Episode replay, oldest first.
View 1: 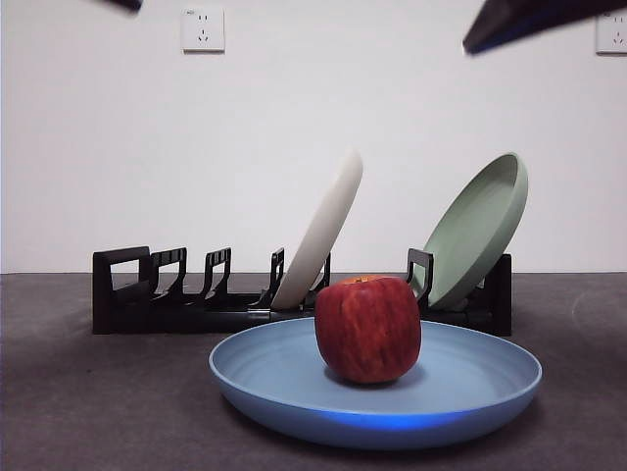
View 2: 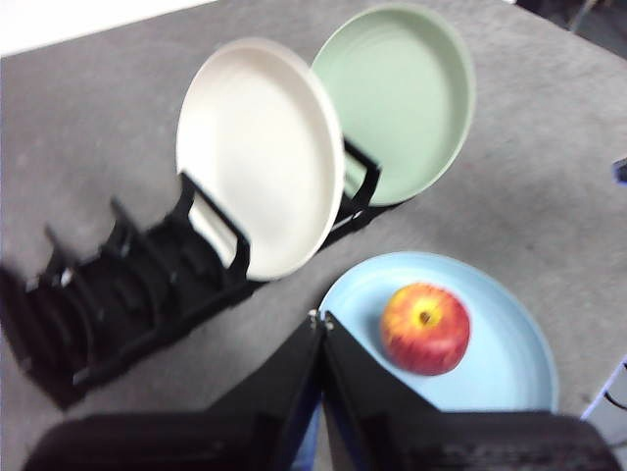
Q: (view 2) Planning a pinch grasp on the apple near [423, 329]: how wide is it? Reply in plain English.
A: The physical width of the apple near [423, 329] comes out to 6.9 cm.
